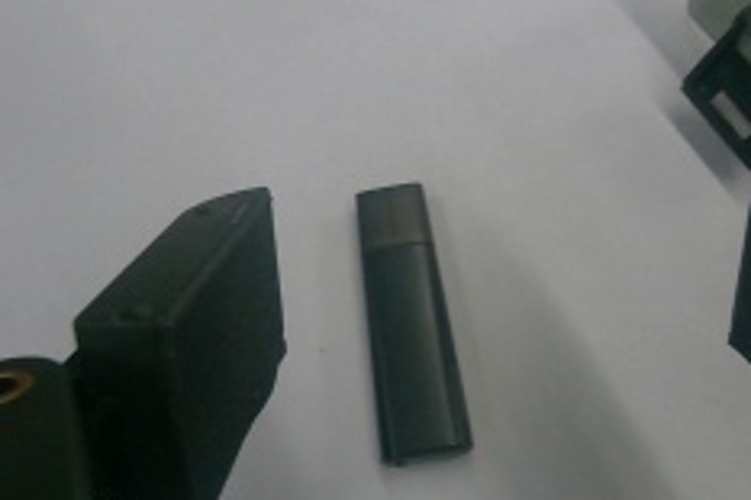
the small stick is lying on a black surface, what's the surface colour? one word White
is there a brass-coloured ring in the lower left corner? Yes, there is.
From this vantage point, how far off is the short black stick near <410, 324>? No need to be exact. It's roughly 6 inches from the lens.
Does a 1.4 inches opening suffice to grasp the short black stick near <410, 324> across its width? Yes
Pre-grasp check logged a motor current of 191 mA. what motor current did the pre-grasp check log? The pre-grasp check logged 191 mA.
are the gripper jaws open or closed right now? The jaws are open, with a clear gap between them.
